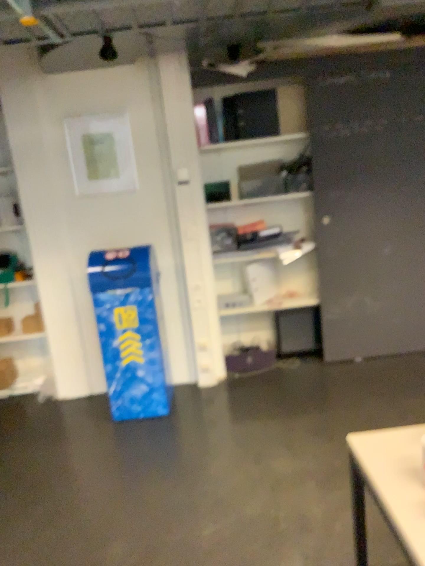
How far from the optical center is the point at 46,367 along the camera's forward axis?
3746mm

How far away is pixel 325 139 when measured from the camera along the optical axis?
10.6 ft

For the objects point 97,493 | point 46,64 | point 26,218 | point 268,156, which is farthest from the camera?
point 268,156

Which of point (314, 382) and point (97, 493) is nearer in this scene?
point (97, 493)

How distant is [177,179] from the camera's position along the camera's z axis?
10.3 ft

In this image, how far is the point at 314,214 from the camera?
132 inches

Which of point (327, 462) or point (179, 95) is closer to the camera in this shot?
point (327, 462)

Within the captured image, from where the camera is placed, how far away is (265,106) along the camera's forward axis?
330cm

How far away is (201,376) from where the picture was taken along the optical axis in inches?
137

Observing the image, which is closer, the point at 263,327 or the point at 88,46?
the point at 88,46

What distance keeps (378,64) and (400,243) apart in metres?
1.21

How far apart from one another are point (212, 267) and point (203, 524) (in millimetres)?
1890

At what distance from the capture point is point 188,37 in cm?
235

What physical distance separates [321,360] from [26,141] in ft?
8.49

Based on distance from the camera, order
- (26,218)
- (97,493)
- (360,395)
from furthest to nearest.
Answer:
(26,218) > (360,395) > (97,493)

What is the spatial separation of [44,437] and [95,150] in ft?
6.07

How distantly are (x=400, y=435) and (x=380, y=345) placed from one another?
2404mm

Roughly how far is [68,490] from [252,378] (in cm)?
153

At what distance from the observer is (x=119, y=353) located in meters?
2.93

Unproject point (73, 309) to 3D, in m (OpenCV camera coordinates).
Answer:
(-0.98, 0.20, 3.37)

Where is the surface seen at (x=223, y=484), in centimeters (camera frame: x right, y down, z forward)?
(5, 97, 231)

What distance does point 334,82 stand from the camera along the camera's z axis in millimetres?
3166

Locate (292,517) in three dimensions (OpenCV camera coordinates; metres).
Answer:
(0.33, 1.00, 2.04)
